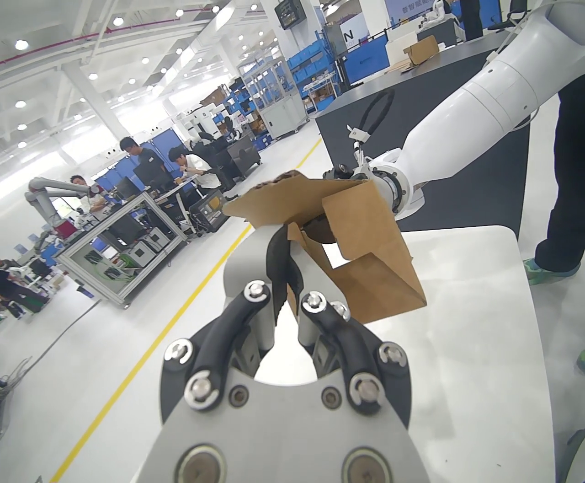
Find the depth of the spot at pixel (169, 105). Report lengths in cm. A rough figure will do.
581 cm, roughly.
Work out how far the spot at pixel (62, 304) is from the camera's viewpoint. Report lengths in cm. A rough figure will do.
I'd estimate 396 cm.
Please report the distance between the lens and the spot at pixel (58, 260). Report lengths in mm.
2121 mm from the camera.
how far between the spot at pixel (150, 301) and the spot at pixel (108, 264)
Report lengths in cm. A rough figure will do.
About 71 cm.
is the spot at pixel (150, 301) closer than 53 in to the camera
Nope
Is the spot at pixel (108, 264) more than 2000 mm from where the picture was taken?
Yep
